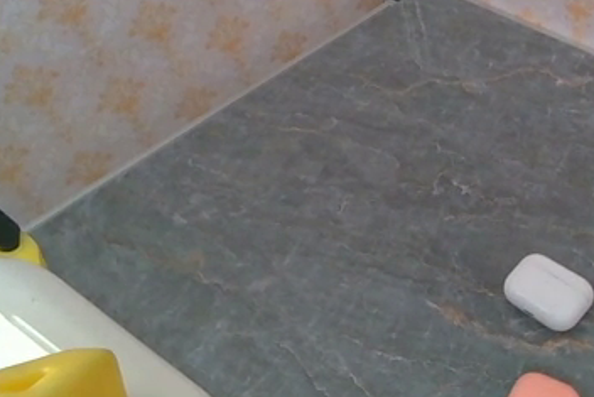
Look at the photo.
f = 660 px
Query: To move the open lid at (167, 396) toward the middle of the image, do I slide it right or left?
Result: right
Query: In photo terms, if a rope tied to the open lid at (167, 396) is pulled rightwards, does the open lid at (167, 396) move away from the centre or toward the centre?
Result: toward the centre
